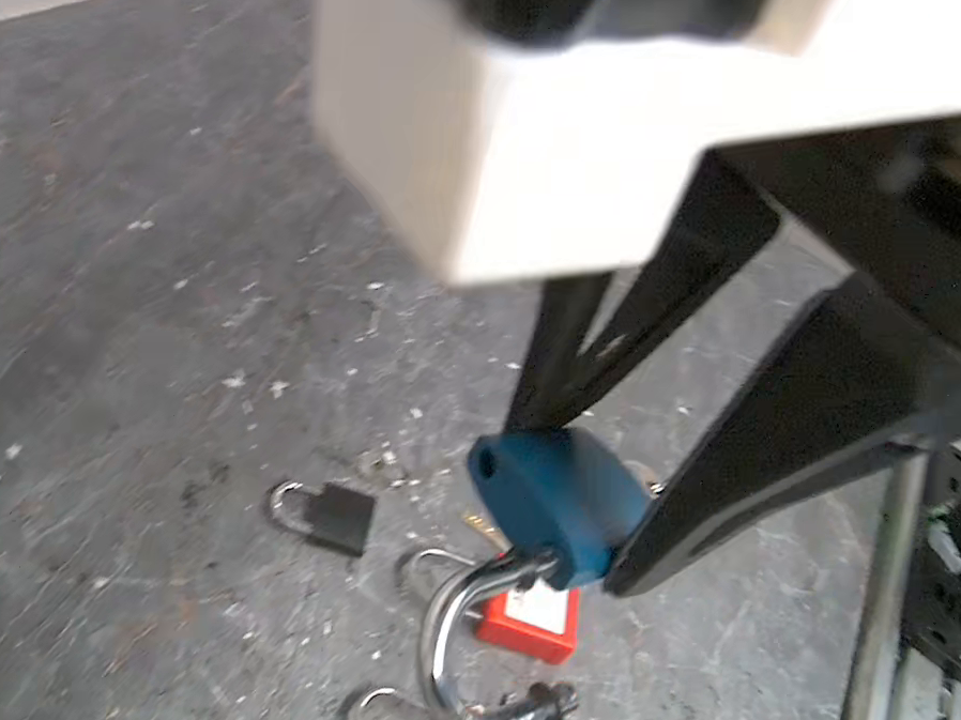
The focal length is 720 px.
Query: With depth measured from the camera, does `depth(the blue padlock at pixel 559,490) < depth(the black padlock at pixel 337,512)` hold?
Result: yes
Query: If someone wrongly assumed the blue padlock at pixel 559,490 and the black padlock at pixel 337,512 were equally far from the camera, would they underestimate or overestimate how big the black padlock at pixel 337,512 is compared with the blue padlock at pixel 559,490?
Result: underestimate
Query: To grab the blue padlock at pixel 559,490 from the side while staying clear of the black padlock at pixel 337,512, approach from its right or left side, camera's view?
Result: right
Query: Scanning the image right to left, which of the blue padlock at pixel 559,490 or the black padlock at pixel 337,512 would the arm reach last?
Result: the black padlock
